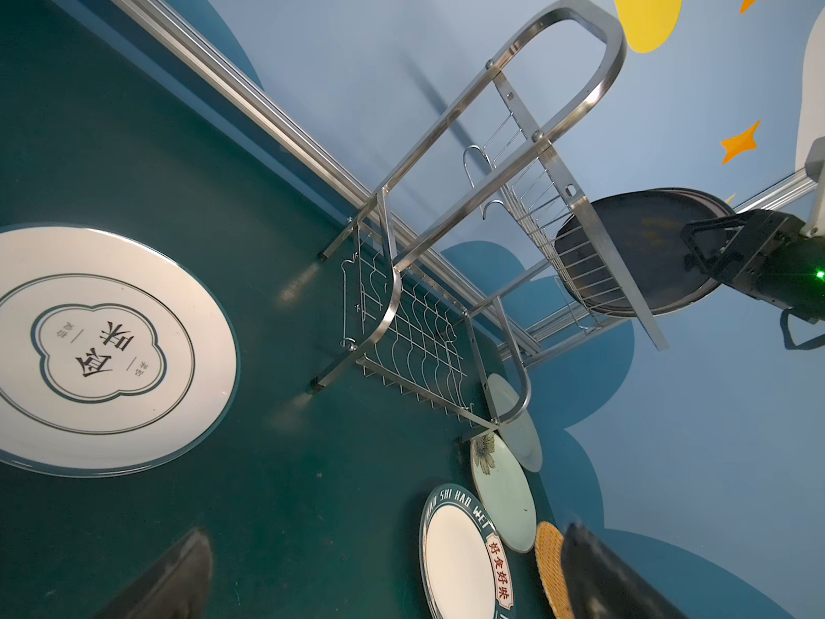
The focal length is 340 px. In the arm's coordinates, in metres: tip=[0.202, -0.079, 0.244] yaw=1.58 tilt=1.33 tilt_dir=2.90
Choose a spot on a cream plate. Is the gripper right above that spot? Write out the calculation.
Cream plate: at (71, 355)
Spot straight below the gripper: (119, 616)
Gap right in the picture ≈ -0.100 m
Gap up in the picture ≈ 0.136 m
Picture right, in the arm's axes = (cos(yaw), sin(yaw)) = (cos(1.58), sin(1.58)) = (-0.009, 1.000)
Picture up, in the arm's axes = (-sin(yaw), cos(yaw)) = (-1.000, -0.009)
Move = gap right × picture right + gap up × picture up = -0.100 × (-0.009, 1.000) + 0.136 × (-1.000, -0.009) = (-0.135, -0.101) m
Target = tip + move = (0.202, -0.079) + (-0.135, -0.101) = (0.067, -0.180) m
Distance to move = √((-0.135)² + (-0.101)²) = 0.169 m
Lined up (within 0.02 m)? 0.169 ≥ 0.02, so no
